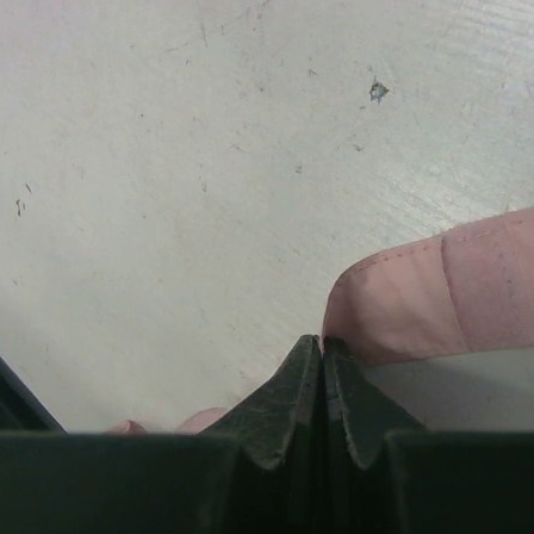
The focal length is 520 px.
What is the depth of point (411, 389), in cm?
14.1
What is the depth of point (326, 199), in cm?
14.2
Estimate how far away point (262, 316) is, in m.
0.17
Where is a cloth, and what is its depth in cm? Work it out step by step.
Pixel: (482, 289)
Edges: (440, 234), (468, 352)
Size in pixels = √((468 - 440)² + (352 - 234)²) = 121 px
Real size ≈ 3.0 cm
Distance from the camera = focal length × real size / size in pixels = 520 × 3.0 / 121 = 12.9 cm
